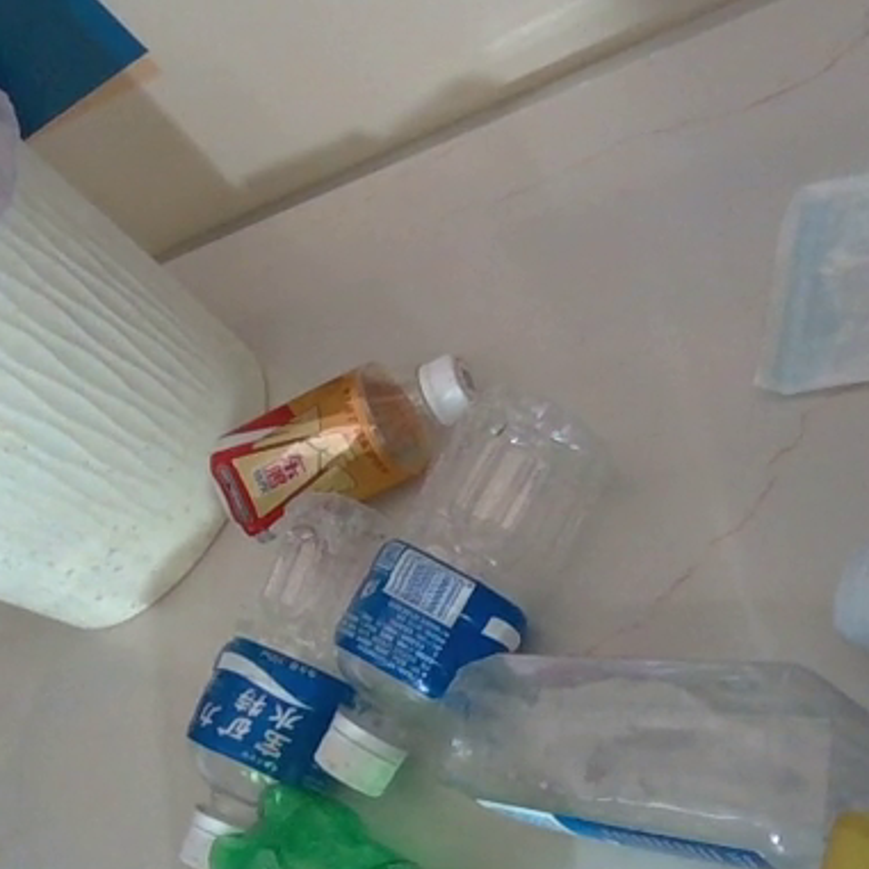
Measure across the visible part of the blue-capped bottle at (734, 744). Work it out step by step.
Physical size ≈ 5.3 cm
Endpoints: (730, 862), (737, 663)
Size in the image = √((737 - 730)² + (862 - 663)²) = 199 px
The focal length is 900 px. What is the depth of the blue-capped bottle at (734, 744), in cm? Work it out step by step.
Distance from the camera = focal length · physical size / size in the image = 900 · 5.3 / 199 = 24.0 cm
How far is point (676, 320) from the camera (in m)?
0.381
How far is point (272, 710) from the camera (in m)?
0.353
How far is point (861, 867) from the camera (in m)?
0.087
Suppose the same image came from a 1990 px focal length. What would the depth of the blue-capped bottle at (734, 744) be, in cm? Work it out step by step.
Distance from the camera = focal length · physical size / size in the image = 1990 · 5.3 / 199 = 53.0 cm
